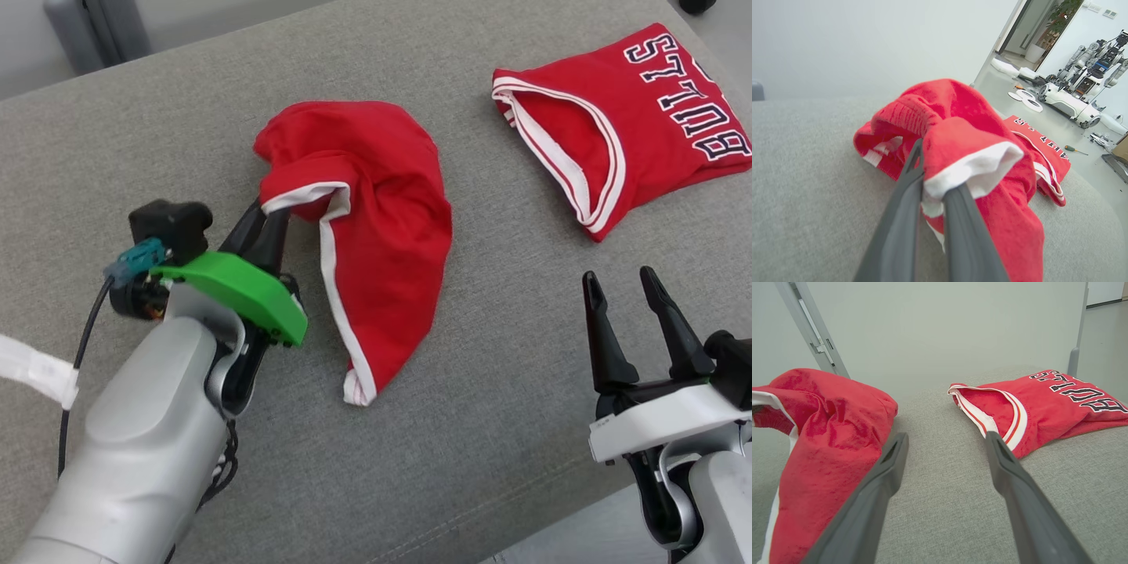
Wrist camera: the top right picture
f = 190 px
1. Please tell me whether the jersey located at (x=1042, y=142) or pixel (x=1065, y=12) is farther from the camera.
pixel (x=1065, y=12)
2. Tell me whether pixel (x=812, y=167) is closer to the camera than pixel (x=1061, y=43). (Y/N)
Y
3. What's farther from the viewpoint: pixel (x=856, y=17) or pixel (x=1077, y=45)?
pixel (x=1077, y=45)
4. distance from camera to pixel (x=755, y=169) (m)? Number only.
0.156
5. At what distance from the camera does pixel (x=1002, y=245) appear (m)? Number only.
0.124
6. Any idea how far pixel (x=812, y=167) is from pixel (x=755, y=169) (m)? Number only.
0.046
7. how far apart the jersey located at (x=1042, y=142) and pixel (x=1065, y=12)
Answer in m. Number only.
5.208
